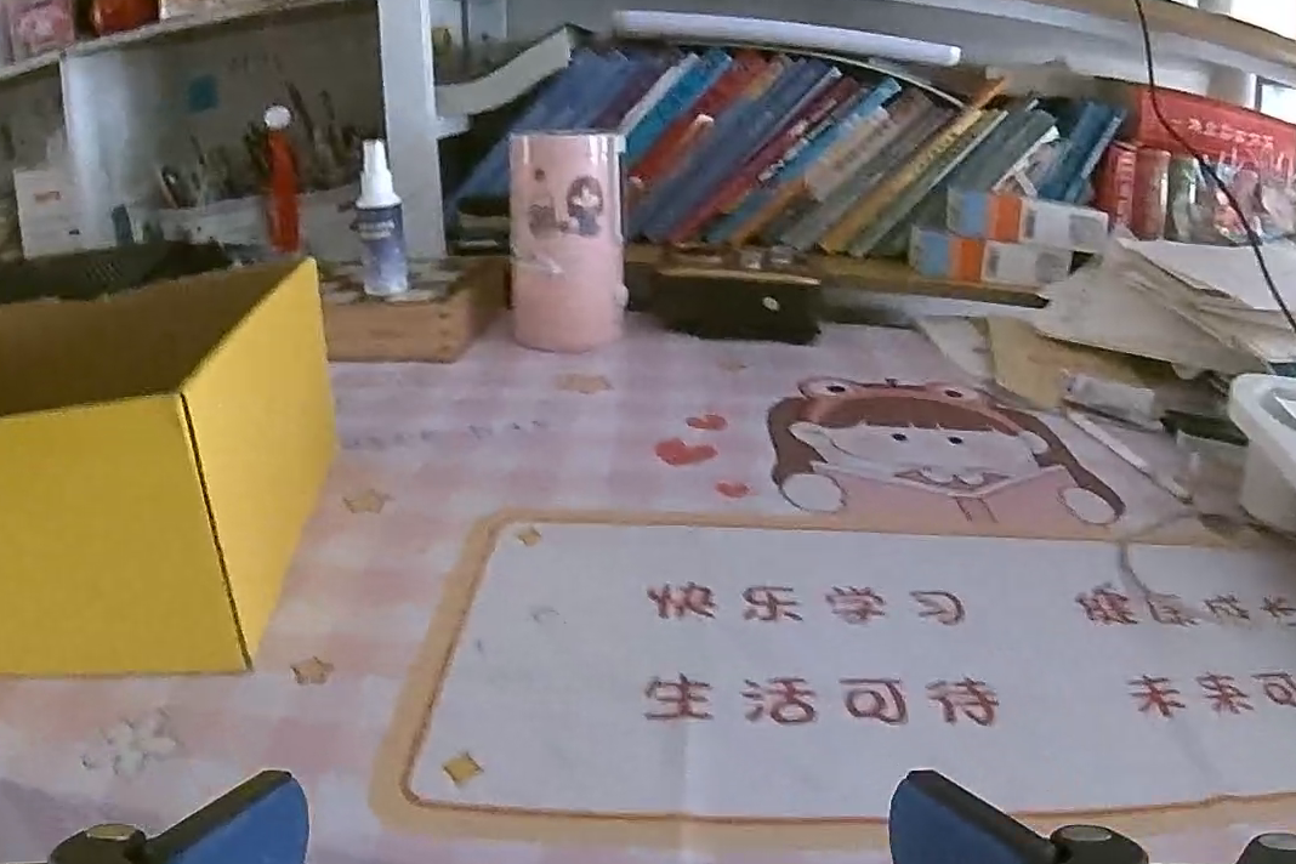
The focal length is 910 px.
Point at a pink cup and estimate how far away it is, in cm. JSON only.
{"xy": [566, 242], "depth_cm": 61.7}
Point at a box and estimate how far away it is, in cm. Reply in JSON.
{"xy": [44, 519], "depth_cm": 29.4}
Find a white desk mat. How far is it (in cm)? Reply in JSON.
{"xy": [905, 668], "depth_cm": 33.7}
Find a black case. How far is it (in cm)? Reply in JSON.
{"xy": [738, 302], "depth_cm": 66.8}
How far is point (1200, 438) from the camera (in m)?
0.510
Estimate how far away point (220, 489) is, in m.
0.311
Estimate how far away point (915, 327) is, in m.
0.719
